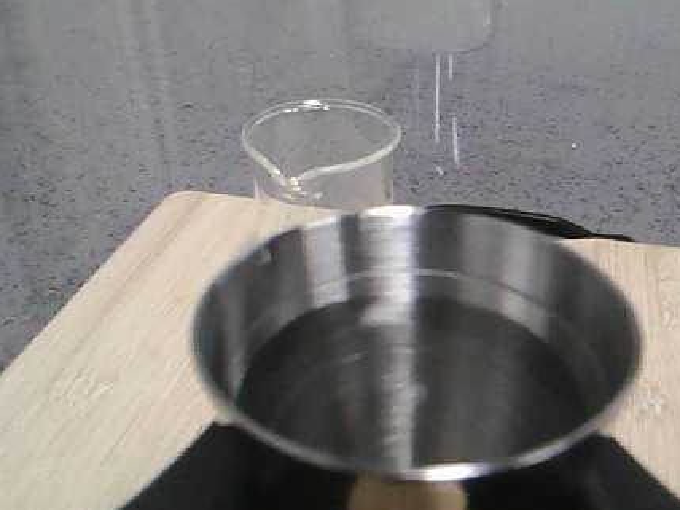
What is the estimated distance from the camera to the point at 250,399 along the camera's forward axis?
0.330ft

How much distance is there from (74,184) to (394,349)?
312 millimetres

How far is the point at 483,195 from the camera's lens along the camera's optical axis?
366 mm

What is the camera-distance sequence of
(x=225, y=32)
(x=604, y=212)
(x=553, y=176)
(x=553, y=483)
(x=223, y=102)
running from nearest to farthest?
(x=553, y=483)
(x=604, y=212)
(x=553, y=176)
(x=223, y=102)
(x=225, y=32)

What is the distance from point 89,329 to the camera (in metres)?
0.27

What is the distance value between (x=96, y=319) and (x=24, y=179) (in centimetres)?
15.4

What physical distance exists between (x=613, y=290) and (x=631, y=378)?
0.01m

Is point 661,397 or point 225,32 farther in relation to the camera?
point 225,32

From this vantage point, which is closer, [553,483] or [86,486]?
[553,483]

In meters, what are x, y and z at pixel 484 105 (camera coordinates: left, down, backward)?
(-0.085, -0.088, -0.452)

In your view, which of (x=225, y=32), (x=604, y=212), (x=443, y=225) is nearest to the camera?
(x=443, y=225)

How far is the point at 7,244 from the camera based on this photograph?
348 mm

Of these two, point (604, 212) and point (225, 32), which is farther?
point (225, 32)

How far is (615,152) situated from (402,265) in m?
0.32

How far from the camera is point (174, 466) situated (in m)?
0.09

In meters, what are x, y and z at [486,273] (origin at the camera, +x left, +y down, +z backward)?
(-0.020, 0.003, -0.106)

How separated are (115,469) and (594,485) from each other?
0.16 metres

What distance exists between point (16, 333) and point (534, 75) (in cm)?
33.6

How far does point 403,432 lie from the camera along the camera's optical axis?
0.11m

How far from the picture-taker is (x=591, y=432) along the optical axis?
0.271 feet

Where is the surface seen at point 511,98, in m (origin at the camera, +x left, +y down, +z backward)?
(-0.103, -0.094, -0.460)

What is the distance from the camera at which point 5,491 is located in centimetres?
21.5

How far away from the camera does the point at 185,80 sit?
495 mm
